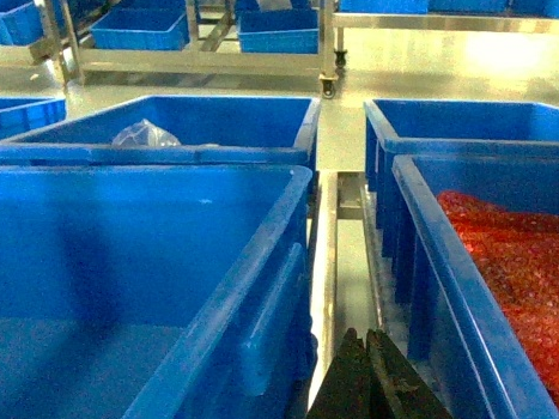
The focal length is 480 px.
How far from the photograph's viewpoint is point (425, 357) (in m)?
0.418

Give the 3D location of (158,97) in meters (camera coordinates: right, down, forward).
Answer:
(-0.239, -0.223, 0.995)

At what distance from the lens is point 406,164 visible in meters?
0.476

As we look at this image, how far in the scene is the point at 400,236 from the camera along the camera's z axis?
0.495 meters

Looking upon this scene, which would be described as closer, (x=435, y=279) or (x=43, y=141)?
(x=435, y=279)

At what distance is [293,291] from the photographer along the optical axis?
11.40 inches

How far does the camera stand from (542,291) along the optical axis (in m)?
0.375

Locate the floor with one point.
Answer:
(468, 62)

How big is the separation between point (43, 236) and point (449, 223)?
1.207ft

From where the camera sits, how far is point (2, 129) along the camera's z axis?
34.08 inches

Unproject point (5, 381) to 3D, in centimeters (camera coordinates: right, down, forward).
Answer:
(-23.7, 15.0, 43.0)

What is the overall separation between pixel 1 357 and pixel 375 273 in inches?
15.90

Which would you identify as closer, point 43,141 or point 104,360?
point 104,360

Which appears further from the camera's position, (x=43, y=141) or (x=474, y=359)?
(x=43, y=141)

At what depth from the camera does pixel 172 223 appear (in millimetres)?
434

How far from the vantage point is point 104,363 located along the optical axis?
43.9 cm

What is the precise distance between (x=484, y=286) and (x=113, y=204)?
327 mm

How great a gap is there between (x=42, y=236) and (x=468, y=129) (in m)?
0.790
